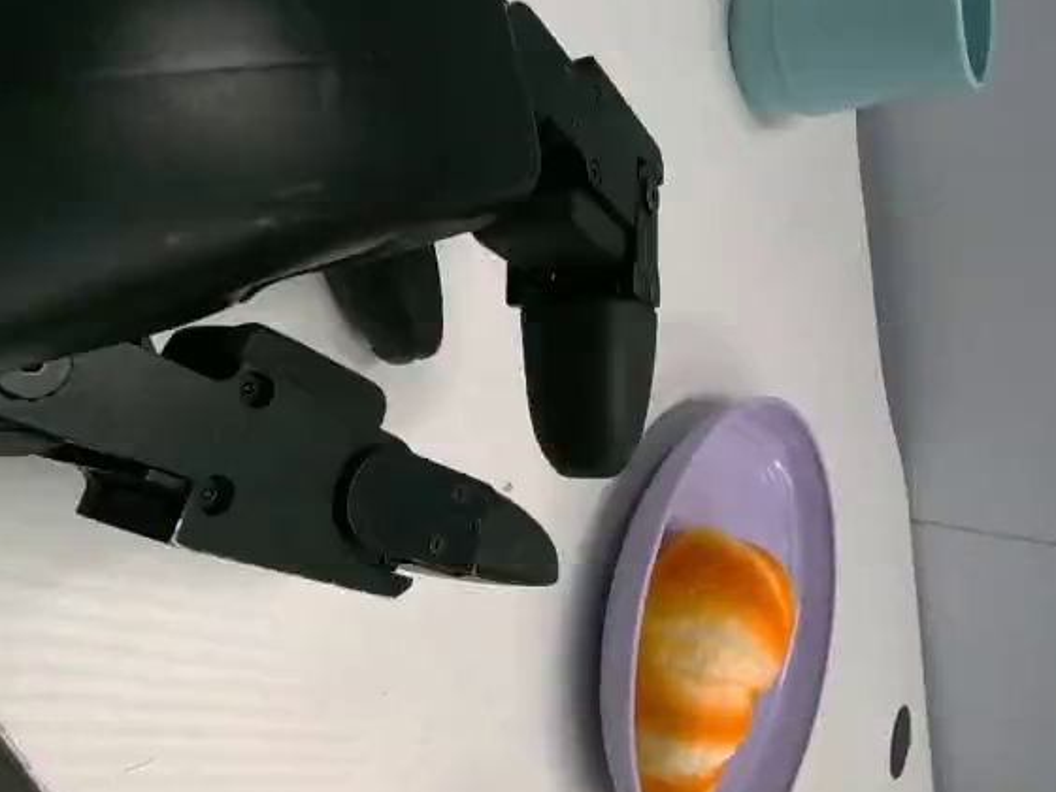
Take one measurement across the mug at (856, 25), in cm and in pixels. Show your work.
Physical size ≈ 11.3 cm
Edge pixels: (728, 25), (994, 25)
Apparent size = 994 − 728 = 266 px
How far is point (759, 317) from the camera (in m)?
0.357
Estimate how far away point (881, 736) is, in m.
0.531
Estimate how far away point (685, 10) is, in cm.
29.8
